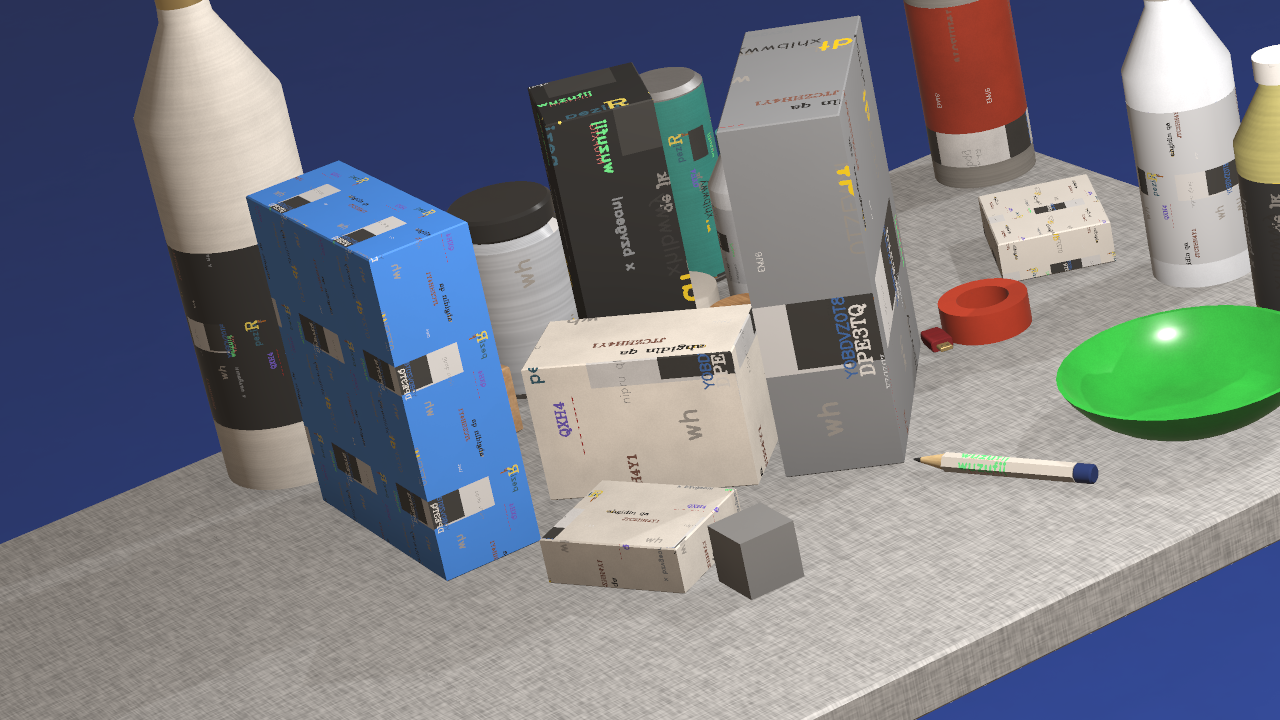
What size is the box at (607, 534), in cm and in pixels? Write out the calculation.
Physical span ≈ 9.1 cm
Endpoints: (549, 530), (710, 541)
Span in pixels = √((710 − 549)² + (541 − 530)²) = 161 px
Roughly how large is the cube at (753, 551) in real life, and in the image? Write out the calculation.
Physical span ≈ 4.8 cm
Endpoints: (716, 568), (795, 533)
Span in pixels = √((795 − 716)² + (568 − 533)²) = 86 px
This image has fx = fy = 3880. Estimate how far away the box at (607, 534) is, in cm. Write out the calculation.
Depth = focal length × physical span / span in pixels = 3880 × 9.1 / 161 = 219.3 cm
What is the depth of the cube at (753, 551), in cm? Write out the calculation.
Depth = focal length × physical span / span in pixels = 3880 × 4.8 / 86 = 216.6 cm
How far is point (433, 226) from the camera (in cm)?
210.1
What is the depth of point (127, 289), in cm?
460.1
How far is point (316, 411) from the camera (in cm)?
223.5
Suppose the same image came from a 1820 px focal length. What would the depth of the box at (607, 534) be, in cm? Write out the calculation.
Depth = focal length × physical span / span in pixels = 1820 × 9.1 / 161 = 102.9 cm
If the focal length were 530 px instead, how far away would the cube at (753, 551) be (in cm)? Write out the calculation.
Depth = focal length × physical span / span in pixels = 530 × 4.8 / 86 = 29.6 cm
